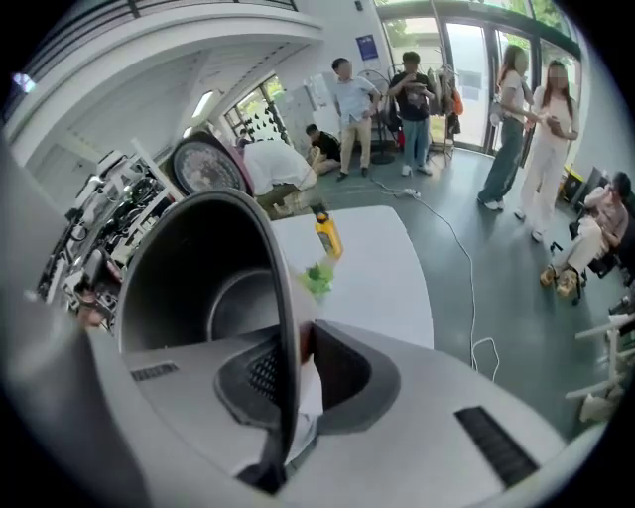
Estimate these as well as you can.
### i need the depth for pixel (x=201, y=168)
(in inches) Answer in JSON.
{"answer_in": 13.0}

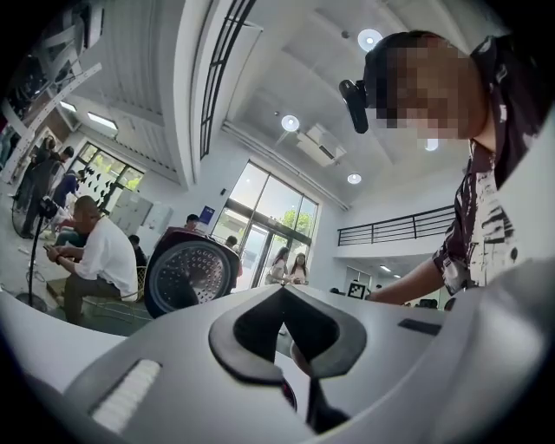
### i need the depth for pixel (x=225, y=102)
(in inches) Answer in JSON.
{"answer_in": 105.9}

